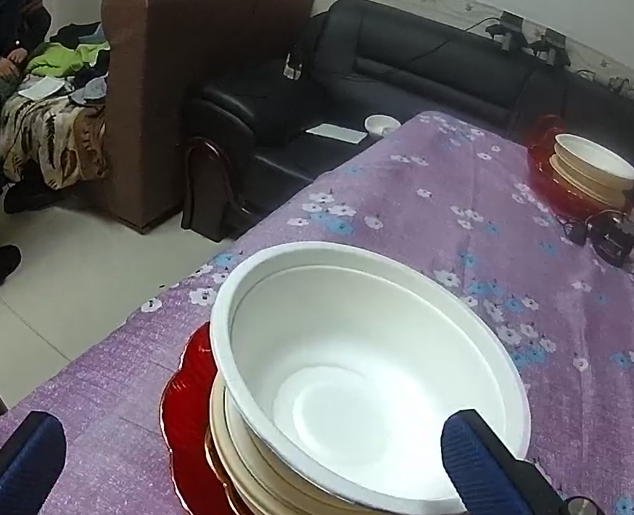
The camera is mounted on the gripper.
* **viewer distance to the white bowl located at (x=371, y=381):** 221 millimeters
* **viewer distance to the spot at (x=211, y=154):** 1405 millimeters
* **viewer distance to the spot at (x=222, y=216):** 1510 millimeters
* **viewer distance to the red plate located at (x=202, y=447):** 207 millimeters
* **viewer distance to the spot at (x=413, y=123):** 734 millimeters
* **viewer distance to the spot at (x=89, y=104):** 1393 millimeters
